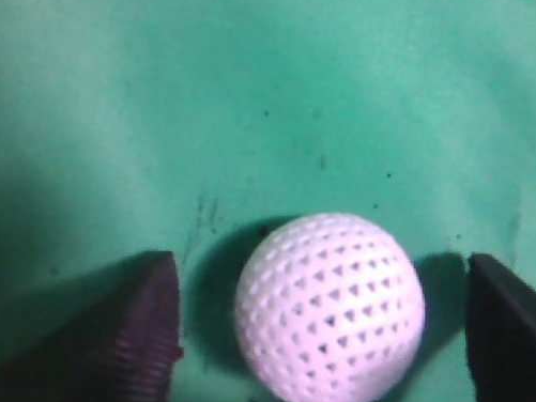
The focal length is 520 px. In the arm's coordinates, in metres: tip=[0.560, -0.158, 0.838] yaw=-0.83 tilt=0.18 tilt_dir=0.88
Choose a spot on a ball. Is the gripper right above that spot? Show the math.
Ball: pixel (328, 309)
Where the gripper would land: (318, 247)
Offset right in the picture ≈ 0.002 m
Offset up in the picture ≈ -0.003 m
Picture right, in the arm's axes = (cos(yaw), sin(yaw)) = (cos(-0.83), sin(-0.83)) = (0.675, -0.738)
Picture up, in the arm's axes = (-sin(yaw), cos(yaw)) = (0.738, 0.675)
Move = offset right · picture right + offset up · picture up = 0.002 · (0.675, -0.738) + (-0.003) · (0.738, 0.675) = (-0.001, -0.004) m
New position = tip + move = (0.560, -0.158) + (-0.001, -0.004) = (0.559, -0.162) m
Distance to move = √((-0.001)² + (-0.004)²) = 0.004 m
Lined up (within 0.02 m)? 0.004 < 0.02, so yes
